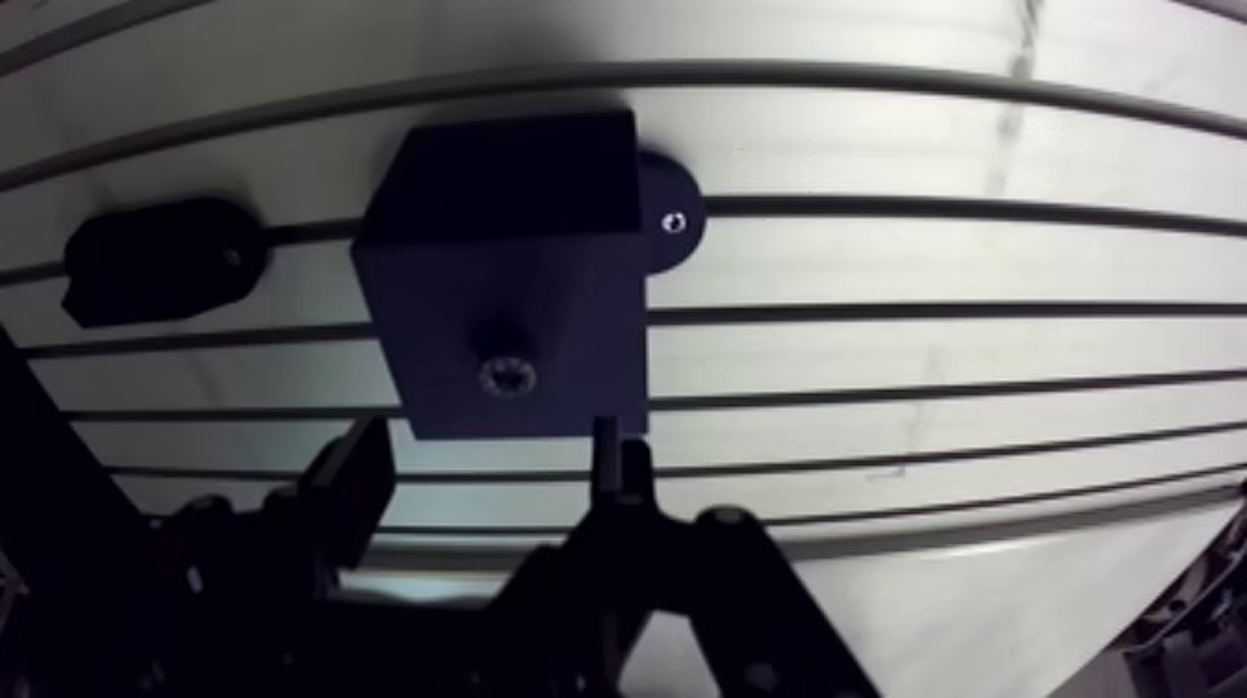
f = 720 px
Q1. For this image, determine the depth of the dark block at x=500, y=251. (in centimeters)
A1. 17.0 centimeters.

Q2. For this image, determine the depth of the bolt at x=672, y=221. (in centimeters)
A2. 23.3 centimeters.

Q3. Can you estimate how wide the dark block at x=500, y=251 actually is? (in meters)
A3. 0.073 meters.

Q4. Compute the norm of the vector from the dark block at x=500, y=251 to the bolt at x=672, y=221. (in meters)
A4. 0.081 meters.

